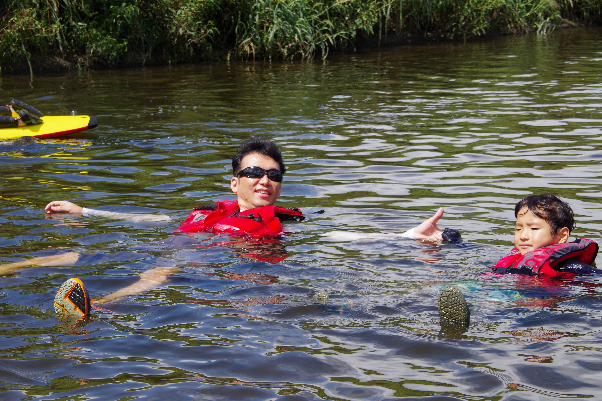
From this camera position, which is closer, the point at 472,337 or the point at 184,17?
the point at 472,337

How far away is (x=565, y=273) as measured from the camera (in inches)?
161

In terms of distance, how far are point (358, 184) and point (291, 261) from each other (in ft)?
8.27

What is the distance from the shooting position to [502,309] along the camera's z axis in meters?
3.56

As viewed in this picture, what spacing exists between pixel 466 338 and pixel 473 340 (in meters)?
0.04

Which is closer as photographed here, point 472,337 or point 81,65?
point 472,337

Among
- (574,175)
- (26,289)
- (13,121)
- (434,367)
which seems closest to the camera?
(434,367)

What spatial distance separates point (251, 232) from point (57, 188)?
2963mm

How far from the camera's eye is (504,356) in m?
2.92

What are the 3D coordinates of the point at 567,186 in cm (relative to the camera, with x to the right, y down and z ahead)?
(275, -14, 626)

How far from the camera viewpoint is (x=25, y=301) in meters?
3.68

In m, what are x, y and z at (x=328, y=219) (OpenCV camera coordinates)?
(0.26, 0.18, 5.74)

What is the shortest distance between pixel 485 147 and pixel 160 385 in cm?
634

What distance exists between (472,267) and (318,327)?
62.9 inches

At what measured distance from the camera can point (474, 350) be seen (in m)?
2.99

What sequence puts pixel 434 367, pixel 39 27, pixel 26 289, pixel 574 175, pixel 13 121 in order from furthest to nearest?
pixel 39 27, pixel 13 121, pixel 574 175, pixel 26 289, pixel 434 367

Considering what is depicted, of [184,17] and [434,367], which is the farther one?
[184,17]

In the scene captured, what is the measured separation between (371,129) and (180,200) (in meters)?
3.99

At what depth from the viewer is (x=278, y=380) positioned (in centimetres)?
276

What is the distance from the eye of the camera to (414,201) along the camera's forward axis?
245 inches

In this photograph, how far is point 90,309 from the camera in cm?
348

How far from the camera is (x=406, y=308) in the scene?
3555 mm

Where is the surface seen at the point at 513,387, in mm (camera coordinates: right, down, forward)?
(921, 811, 2635)
